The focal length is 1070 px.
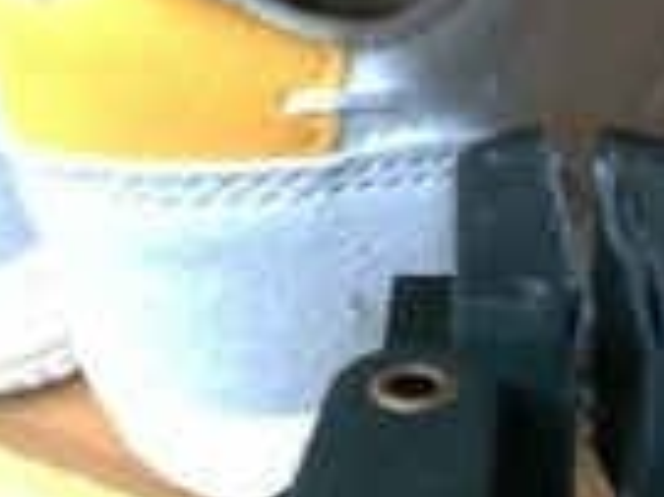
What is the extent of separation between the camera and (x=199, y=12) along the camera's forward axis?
9.4 centimetres

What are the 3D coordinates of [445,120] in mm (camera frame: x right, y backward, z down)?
(10, -90, -11)

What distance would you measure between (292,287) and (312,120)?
0.051 ft

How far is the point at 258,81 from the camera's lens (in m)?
0.097

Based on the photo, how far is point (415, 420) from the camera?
0.209ft

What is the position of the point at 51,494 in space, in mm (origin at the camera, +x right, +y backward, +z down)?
(-35, -144, 31)

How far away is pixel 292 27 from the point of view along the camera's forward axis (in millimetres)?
95

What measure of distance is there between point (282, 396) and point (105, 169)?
0.027 m

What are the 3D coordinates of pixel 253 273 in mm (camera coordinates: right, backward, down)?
(-7, -101, 2)

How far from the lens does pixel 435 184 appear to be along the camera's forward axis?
90 millimetres

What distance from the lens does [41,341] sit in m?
0.152

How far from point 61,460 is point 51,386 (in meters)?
0.013

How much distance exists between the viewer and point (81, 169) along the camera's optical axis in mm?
104

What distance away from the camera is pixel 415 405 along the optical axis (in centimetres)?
6.5

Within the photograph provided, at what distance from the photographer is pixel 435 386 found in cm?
6.7

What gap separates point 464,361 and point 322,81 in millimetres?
37
